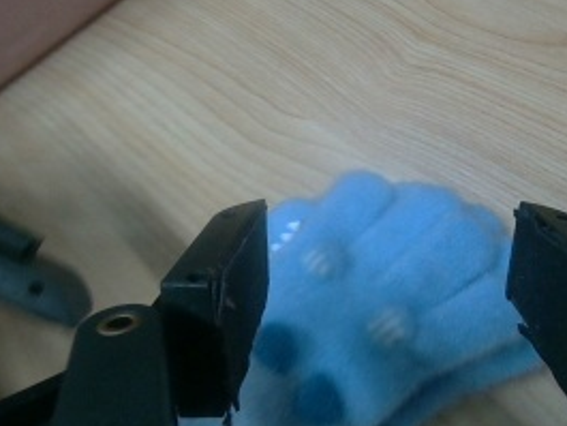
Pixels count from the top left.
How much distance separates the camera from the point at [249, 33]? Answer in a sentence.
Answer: Measured from the camera, the point at [249, 33] is 23.4 cm away.
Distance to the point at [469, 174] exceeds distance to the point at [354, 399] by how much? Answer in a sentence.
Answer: The difference in camera distance, the point at [469, 174] minus the point at [354, 399], is 4.5 cm.
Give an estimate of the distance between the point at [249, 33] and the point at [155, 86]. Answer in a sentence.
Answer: The straight-line distance between the point at [249, 33] and the point at [155, 86] is 5.3 cm.
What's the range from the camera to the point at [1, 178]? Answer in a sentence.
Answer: The depth at the point at [1, 178] is 23.2 cm.
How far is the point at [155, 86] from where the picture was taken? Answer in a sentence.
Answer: The point at [155, 86] appears at a camera distance of 23.3 cm.
